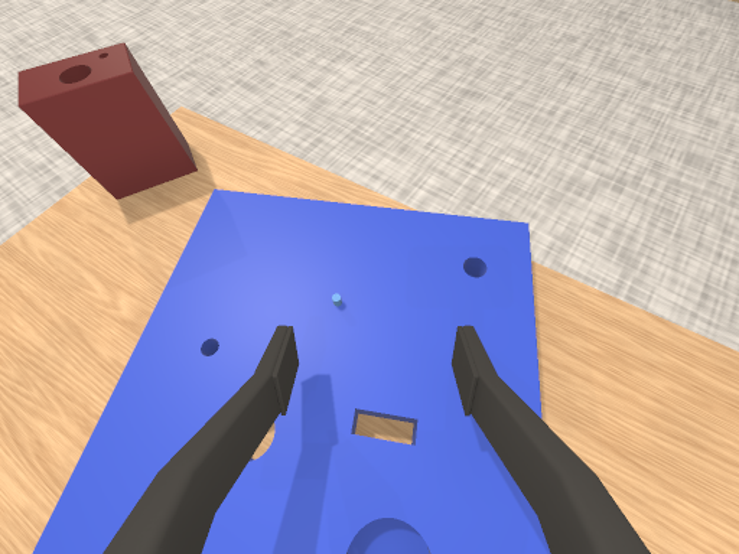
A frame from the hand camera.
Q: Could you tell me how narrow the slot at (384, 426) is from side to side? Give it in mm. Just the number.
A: 11
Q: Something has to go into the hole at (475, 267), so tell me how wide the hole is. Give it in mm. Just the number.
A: 14
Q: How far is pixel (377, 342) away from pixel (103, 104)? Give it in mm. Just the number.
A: 221
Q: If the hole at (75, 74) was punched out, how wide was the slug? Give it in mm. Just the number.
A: 19
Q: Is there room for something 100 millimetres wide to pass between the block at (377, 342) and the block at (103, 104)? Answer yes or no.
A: No.
